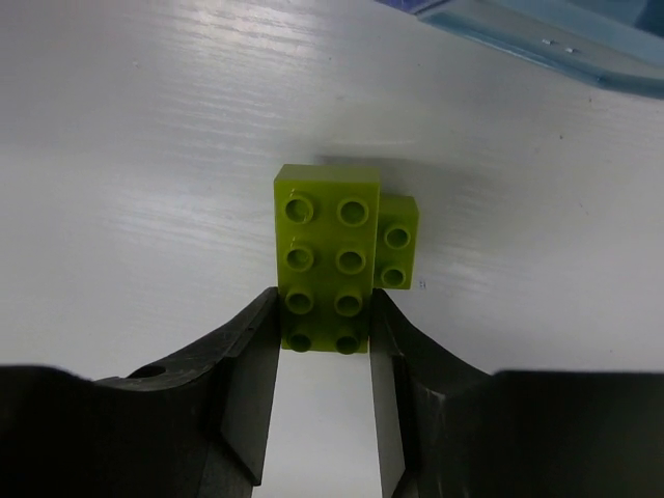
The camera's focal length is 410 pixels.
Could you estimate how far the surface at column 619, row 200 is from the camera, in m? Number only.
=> 0.162
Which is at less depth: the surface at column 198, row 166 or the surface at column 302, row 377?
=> surface at column 198, row 166
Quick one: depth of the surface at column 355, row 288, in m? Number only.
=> 0.132
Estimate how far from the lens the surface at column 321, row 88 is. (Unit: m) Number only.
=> 0.146
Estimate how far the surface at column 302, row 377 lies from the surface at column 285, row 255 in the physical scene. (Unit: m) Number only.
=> 0.103
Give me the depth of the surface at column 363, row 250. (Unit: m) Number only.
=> 0.127
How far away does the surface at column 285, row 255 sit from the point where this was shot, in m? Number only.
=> 0.125
